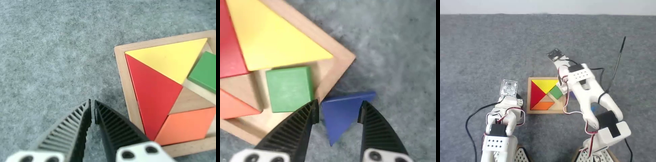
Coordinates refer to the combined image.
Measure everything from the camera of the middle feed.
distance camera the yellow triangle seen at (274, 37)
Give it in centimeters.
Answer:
11.7 cm
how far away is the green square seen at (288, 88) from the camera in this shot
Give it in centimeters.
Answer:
12.8 cm
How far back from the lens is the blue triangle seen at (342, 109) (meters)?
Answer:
0.141 m
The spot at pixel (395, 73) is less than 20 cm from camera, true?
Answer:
yes
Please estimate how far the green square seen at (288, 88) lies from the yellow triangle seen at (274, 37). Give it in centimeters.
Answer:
4.3 cm
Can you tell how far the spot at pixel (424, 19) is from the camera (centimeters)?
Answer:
12.6 cm
